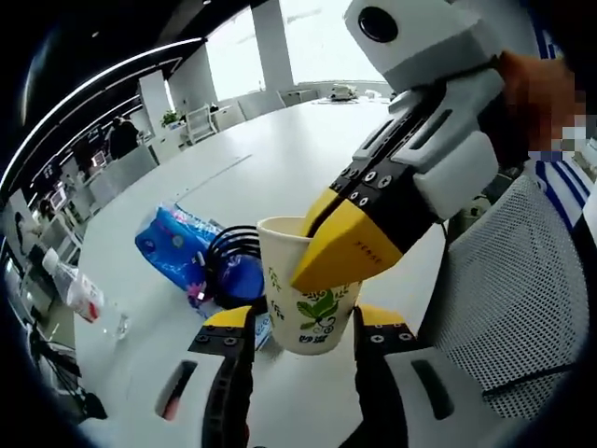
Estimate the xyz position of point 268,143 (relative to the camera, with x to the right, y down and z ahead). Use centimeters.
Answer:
(-13.2, -28.4, 66.5)

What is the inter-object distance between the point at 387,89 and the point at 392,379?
256.4cm

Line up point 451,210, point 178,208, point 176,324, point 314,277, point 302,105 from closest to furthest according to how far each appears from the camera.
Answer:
1. point 451,210
2. point 314,277
3. point 176,324
4. point 178,208
5. point 302,105

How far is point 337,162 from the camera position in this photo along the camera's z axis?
0.464 meters

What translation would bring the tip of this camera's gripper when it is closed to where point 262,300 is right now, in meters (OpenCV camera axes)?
(-0.043, 0.034, 0.075)

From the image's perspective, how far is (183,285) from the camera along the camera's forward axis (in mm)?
198

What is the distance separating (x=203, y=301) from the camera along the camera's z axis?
21.2 cm

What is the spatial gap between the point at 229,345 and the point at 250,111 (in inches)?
66.30

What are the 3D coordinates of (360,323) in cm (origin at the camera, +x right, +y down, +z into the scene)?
(2.9, 5.2, 8.9)

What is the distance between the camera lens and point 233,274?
218mm

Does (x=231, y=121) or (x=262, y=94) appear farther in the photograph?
(x=231, y=121)

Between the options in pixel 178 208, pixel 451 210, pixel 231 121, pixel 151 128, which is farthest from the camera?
pixel 151 128

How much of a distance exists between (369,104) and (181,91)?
19.600 ft

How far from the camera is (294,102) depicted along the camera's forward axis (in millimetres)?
2188

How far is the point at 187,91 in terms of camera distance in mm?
3977

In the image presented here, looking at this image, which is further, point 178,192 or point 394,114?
point 178,192

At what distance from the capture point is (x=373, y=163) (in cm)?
8.4

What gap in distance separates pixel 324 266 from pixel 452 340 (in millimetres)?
168

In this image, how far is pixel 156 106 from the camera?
351.8cm

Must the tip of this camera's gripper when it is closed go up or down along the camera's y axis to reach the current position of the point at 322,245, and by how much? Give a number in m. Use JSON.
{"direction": "up", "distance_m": 0.042}

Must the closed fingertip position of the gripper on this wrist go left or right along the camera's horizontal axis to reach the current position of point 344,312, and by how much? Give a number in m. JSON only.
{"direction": "right", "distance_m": 0.025}

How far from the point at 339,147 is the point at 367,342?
1.807 ft

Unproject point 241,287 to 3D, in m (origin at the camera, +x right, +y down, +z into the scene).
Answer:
(-0.074, 0.076, 0.211)

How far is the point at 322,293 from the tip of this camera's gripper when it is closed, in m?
0.038

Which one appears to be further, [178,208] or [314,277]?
[178,208]

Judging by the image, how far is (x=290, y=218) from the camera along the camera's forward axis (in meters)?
0.135

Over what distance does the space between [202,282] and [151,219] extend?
10.5 centimetres
